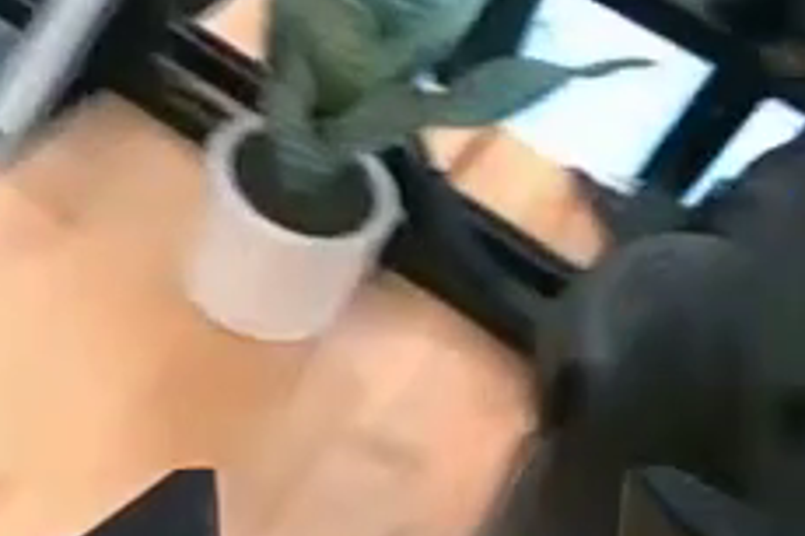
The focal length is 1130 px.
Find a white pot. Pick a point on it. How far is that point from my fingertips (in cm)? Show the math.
Where the fingertips would meet: at (443, 512), depth ~ 10.9 cm
White pot: at (278, 278), depth ~ 54.3 cm
Forward = object depth - fingertip depth = 54.3 - 10.9 = 43.4 cm
Right of the fingertips ~ -3.7 cm
Down from the fingertips ~ -3.8 cm
Straight-line distance = sqrt(forward**2 + right**2 + down**2) = sqrt(43.4**2 + (-3.7)**2 + (-3.8)**2) = 43.7 cm
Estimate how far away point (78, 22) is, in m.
0.594
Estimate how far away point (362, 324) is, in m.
0.611
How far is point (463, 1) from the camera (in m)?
0.470
